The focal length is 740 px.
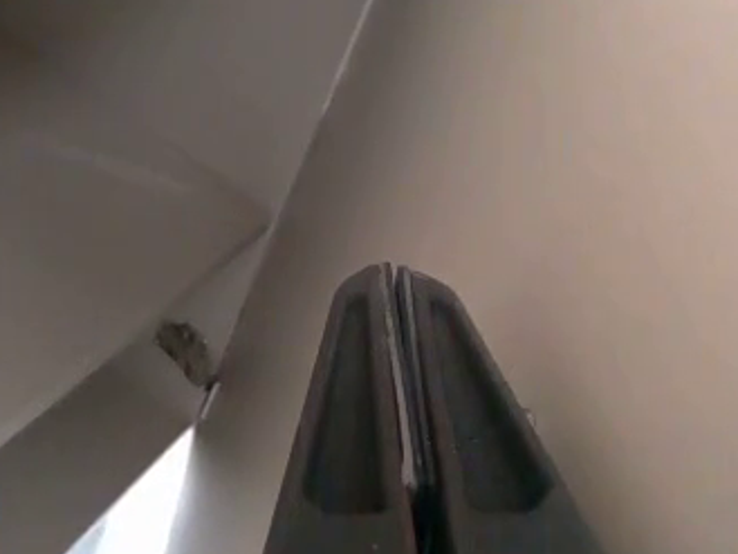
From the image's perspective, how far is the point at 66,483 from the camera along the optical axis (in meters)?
0.59

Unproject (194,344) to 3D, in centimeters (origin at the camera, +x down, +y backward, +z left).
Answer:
(5.6, -60.1, 14.6)

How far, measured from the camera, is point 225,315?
1.891 feet

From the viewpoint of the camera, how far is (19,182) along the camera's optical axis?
438 millimetres

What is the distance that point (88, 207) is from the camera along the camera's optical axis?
0.45m

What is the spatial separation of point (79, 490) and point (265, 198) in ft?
1.00

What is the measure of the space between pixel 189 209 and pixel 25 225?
10.3 centimetres

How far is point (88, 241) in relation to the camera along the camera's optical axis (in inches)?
16.93

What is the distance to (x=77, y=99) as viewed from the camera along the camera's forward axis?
50.6 centimetres

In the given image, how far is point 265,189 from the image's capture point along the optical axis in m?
0.50

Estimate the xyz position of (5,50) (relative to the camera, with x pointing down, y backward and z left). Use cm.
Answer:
(-15.8, -50.9, 25.4)

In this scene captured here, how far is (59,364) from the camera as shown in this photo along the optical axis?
0.37 m

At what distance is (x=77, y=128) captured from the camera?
0.49m

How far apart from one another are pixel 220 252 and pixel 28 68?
0.19 meters

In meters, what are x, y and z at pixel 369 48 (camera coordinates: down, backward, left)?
(-0.122, -0.401, 0.001)

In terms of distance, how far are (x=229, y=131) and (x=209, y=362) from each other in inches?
8.36

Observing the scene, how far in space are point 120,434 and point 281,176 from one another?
0.31m

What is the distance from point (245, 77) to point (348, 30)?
3.14 inches
